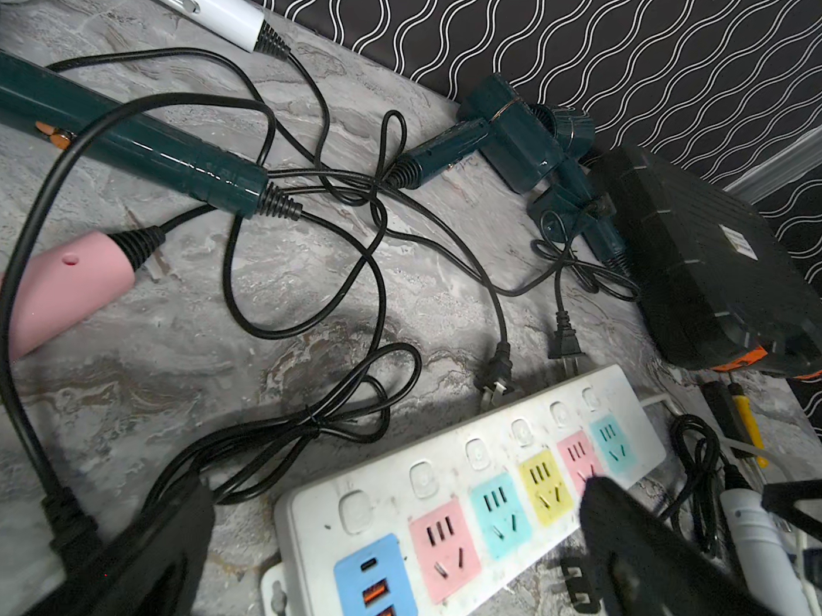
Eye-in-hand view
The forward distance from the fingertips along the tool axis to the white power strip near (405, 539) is 56 millimeters.
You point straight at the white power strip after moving 3 millimeters right and 105 millimeters down.
